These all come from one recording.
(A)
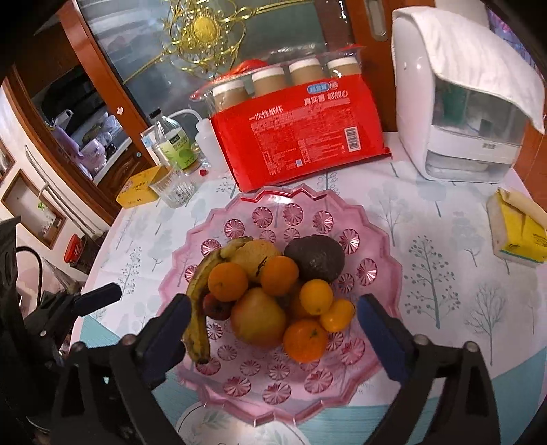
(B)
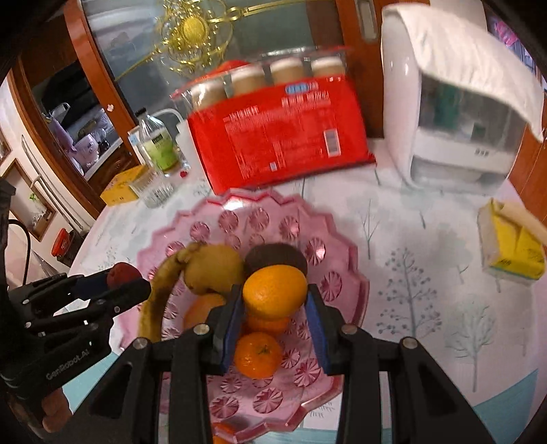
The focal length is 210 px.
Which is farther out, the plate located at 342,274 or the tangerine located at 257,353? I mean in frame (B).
The plate.
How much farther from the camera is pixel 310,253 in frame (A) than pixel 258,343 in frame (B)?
51 millimeters.
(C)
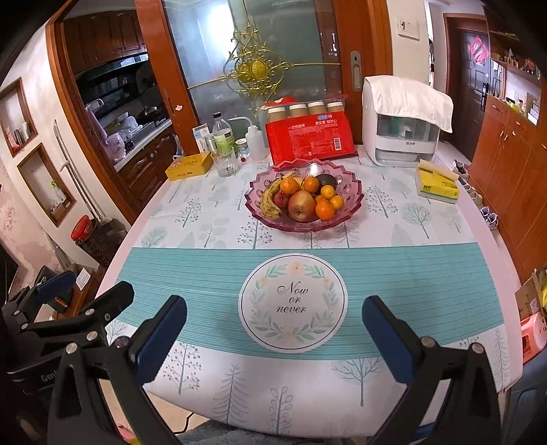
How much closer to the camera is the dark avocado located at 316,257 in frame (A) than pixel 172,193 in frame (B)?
220 millimeters.
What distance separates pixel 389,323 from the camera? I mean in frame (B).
~188 millimeters.
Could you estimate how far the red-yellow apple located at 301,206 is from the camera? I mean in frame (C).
~446 millimeters.
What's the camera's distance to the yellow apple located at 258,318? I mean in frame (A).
~187 millimeters.
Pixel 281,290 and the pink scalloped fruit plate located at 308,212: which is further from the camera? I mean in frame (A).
The pink scalloped fruit plate located at 308,212.
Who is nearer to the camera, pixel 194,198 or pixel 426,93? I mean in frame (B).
Pixel 426,93.
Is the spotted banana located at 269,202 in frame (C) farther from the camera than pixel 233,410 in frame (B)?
Yes.
